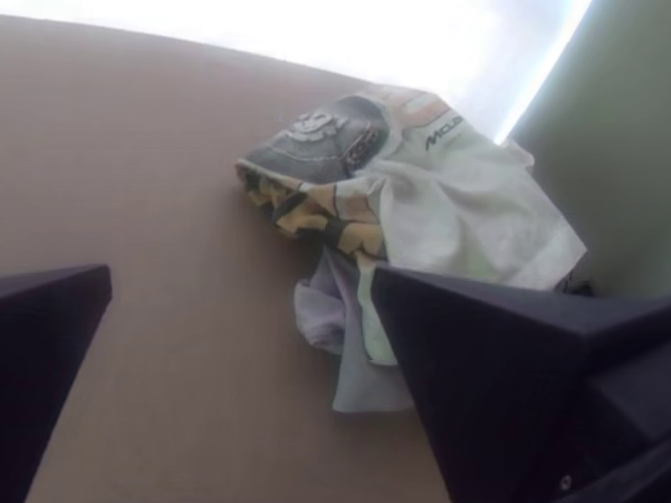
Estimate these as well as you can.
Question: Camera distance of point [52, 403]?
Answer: It's roughly 0.071 m from the lens.

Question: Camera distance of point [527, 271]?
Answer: It's roughly 0.296 m from the lens.

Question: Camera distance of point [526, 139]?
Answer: It's roughly 0.859 m from the lens.

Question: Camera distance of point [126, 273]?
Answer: It's roughly 0.293 m from the lens.

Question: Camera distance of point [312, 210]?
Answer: It's roughly 0.316 m from the lens.

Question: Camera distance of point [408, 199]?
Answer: It's roughly 0.310 m from the lens.

